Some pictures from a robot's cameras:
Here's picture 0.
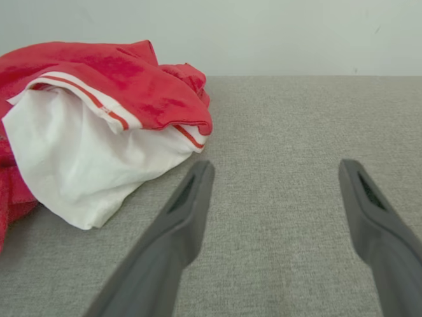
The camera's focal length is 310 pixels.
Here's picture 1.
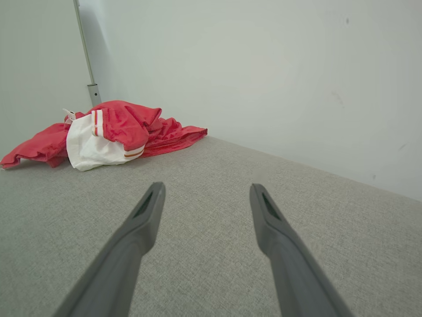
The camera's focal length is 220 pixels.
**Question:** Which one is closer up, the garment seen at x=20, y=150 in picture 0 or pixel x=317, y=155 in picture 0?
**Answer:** garment seen at x=20, y=150 in picture 0

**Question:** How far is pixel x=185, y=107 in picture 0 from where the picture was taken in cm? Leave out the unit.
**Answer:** 21.4

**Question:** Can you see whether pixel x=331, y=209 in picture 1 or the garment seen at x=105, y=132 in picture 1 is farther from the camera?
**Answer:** garment seen at x=105, y=132 in picture 1

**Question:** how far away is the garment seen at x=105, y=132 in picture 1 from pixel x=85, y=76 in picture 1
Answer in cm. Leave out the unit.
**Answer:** 87.2

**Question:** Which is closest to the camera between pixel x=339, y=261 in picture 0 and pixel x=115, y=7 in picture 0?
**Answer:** pixel x=339, y=261 in picture 0

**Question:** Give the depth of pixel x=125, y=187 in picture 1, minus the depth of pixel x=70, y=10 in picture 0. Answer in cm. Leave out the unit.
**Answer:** -24.9

